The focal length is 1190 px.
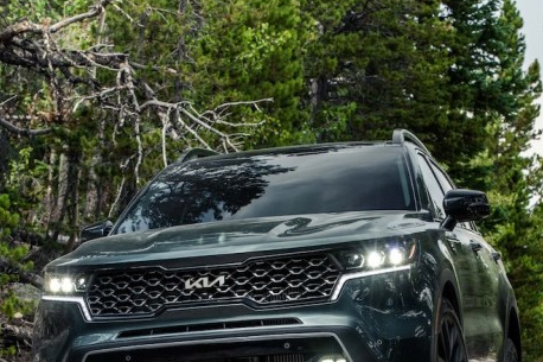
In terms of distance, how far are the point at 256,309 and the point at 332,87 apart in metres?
21.8

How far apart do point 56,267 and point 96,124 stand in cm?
997

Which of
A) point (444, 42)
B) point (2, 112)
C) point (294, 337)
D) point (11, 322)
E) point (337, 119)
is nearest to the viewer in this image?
point (294, 337)

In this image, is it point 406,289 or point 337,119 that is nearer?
point 406,289

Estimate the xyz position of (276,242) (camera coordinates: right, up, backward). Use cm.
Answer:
(3, -32, -609)

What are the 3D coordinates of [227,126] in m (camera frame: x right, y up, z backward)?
(-0.62, 0.76, -16.73)

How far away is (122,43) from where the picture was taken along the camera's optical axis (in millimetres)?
17828

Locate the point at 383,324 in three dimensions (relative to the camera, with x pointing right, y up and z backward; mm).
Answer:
(563, -721, -5919)

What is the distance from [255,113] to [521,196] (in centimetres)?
2139

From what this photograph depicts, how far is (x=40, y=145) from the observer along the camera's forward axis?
783 inches

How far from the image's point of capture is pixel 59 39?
56.4ft

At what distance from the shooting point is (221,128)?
16.6 m

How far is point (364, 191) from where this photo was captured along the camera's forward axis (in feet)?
23.9

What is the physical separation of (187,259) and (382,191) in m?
1.66

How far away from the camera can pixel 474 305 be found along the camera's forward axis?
7.52m

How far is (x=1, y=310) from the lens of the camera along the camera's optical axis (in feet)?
39.9

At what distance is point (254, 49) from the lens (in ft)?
58.0

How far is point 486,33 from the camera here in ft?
98.1

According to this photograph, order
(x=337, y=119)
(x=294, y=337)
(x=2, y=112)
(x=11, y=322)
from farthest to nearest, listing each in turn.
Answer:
(x=337, y=119), (x=2, y=112), (x=11, y=322), (x=294, y=337)

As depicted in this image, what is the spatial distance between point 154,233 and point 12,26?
1020 centimetres

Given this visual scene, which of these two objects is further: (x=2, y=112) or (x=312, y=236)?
(x=2, y=112)

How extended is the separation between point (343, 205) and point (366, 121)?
64.1 ft

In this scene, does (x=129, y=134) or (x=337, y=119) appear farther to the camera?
(x=337, y=119)
